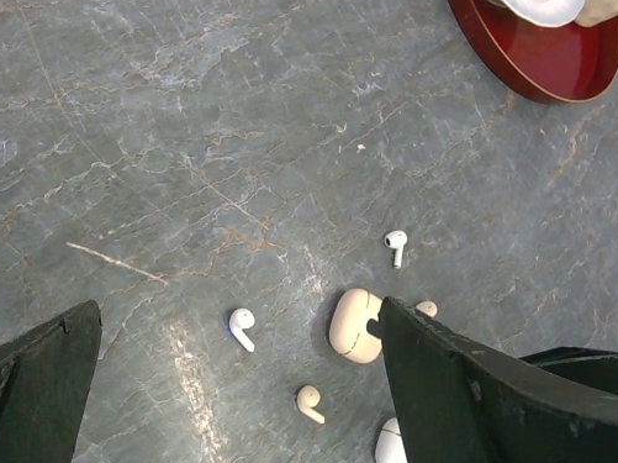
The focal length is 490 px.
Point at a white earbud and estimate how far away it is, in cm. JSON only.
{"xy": [241, 326], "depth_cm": 33.6}
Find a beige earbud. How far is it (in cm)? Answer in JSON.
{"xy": [309, 401], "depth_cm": 34.6}
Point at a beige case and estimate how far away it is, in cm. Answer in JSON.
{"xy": [355, 324], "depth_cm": 36.0}
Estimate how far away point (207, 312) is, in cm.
33.5
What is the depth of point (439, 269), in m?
0.44
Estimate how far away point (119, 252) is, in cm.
31.5
